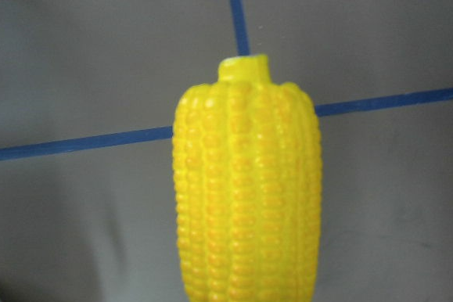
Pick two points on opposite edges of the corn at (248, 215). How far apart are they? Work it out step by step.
Actual size ≈ 4.5 cm
Endpoints: (177, 215), (320, 215)
Size in the image = 320 − 177 = 143 px
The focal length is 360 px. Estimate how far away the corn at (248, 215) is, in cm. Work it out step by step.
Depth = focal length × actual size ÷ size in the image = 360 × 4.5 ÷ 143 = 11.3 cm
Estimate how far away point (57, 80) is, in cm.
29.6
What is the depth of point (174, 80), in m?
0.296
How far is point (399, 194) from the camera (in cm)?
29.9
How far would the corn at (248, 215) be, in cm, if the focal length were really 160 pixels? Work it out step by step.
Depth = focal length × actual size ÷ size in the image = 160 × 4.5 ÷ 143 = 5.0 cm
